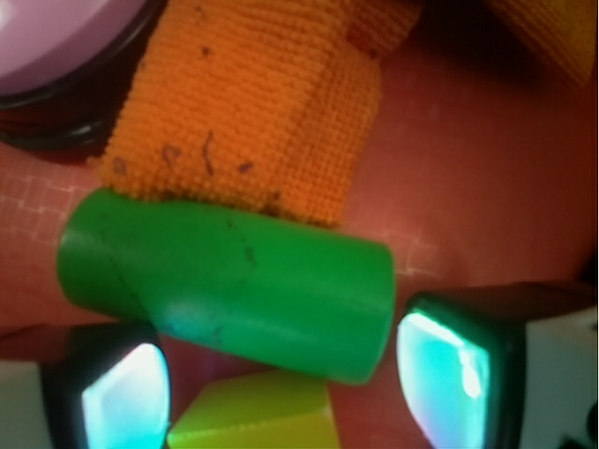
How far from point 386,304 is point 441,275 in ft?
0.112

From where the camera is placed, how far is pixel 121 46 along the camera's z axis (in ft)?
0.211

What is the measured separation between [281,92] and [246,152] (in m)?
0.014

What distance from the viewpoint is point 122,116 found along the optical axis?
0.064 metres

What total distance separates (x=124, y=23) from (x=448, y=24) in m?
0.089

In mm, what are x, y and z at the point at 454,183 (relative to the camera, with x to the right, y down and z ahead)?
(46, -12, 81)

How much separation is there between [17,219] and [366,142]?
0.334 feet

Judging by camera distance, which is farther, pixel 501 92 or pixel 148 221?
pixel 501 92

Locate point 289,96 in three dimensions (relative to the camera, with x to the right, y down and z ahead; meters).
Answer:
(0.001, -0.026, 0.060)

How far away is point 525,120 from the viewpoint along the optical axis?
0.084 meters

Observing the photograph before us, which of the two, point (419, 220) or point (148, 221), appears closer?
point (148, 221)

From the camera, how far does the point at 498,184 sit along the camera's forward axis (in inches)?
3.20

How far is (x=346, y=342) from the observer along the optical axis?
2.09 inches

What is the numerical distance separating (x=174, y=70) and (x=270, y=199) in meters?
0.033

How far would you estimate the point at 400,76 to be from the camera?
0.085 meters

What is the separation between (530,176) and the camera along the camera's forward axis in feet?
0.267

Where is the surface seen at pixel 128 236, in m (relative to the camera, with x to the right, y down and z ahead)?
(-0.029, 0.001, 0.057)

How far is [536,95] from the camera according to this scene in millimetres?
84

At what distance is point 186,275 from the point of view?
55mm

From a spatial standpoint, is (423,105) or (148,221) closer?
(148,221)
